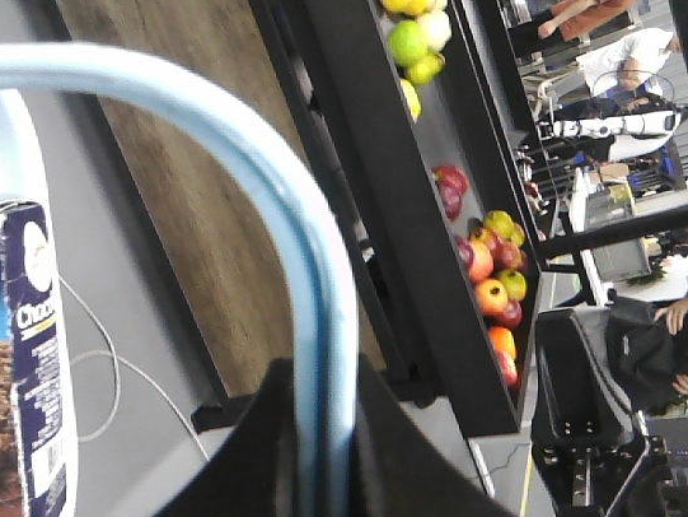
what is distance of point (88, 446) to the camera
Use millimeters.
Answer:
1171
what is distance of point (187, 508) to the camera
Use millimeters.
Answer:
69
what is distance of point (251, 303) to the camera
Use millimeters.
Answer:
1315
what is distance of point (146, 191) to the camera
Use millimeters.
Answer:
1320
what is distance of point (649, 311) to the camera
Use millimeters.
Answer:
2232
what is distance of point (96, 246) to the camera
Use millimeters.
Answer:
1300
